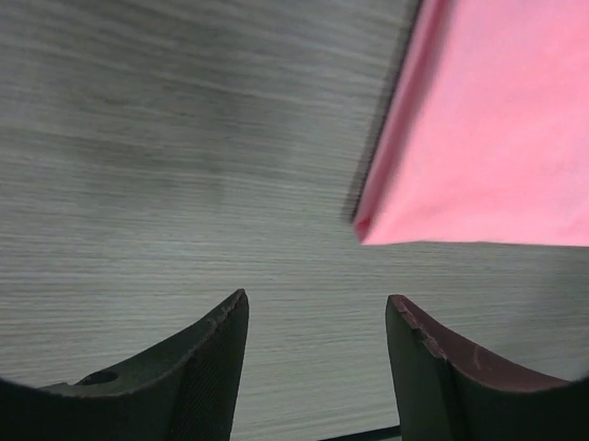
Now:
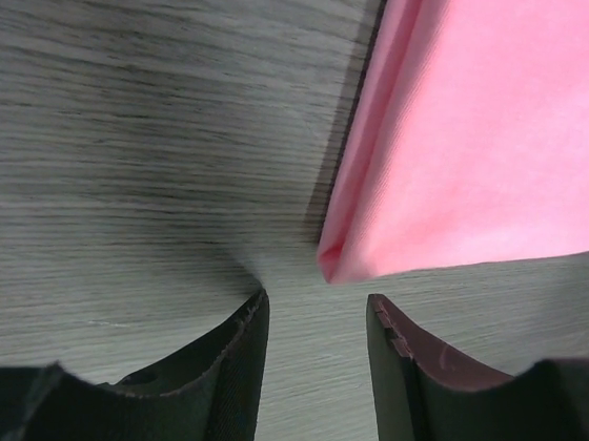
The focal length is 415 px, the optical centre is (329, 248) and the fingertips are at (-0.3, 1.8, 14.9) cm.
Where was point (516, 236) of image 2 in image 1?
[507, 222]
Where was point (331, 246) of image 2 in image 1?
[364, 218]
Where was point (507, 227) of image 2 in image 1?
[497, 215]
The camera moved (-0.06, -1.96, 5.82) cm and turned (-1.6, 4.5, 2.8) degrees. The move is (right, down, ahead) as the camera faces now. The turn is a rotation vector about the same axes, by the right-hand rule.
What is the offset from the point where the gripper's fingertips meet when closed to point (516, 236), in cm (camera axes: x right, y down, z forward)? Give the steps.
In image 1: (507, 222)
Lens distortion: small
With the camera's turn undone = (507, 222) rotated by (1.6, -4.5, -2.8) degrees = (468, 204)
Shift in x = 468 − 516 = -48 px
Pixels from centre = 468 − 329 = 139 px
Depth = (focal length × move right − pixels from centre × move ahead) ÷ shift = (415 × (-0.06) − 139 × 5.82) ÷ (-48) = (-24.9 − 808.98) ÷ (-48) = -833.88 ÷ (-48) = 17.4 cm
Right of the camera = (x − centre x) × depth ÷ focal length = (516 − 329) × 17.4 ÷ 415 = 7.8 cm
Down from the camera = (y − centre y) × depth ÷ focal length = (236 − 248) × 17.4 ÷ 415 = -0.5 cm
From the fingertips = (right, down, depth) − fingertips = (7.8, -0.5, 17.4) − (-0.3, 1.8, 14.9) = (8.1, -2.3, 2.5) cm
Is that point where the fingertips would close? no
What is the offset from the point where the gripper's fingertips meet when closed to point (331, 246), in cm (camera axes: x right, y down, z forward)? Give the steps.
In image 1: (364, 218)
Lens distortion: small
With the camera's turn undone = (364, 218) rotated by (1.6, -4.5, -2.8) degrees = (330, 206)
Shift in y = 206 − 246 = -40 px
Pixels from centre = 206 − 248 = -42 px
Depth = (focal length × move down − pixels from centre × move ahead) ÷ shift = (415 × (-1.96) − (-42) × 5.82) ÷ (-40) = (-813.4 − (-244.44)) ÷ (-40) = -568.96 ÷ (-40) = 14.2 cm
Right of the camera = (x − centre x) × depth ÷ focal length = (331 − 329) × 14.2 ÷ 415 = 0.1 cm
Down from the camera = (y − centre y) × depth ÷ focal length = (246 − 248) × 14.2 ÷ 415 = -0.1 cm
From the fingertips = (right, down, depth) − fingertips = (0.1, -0.1, 14.2) − (-0.3, 1.8, 14.9) = (0.4, -1.9, -0.7) cm
Is that point where the fingertips would close? maybe
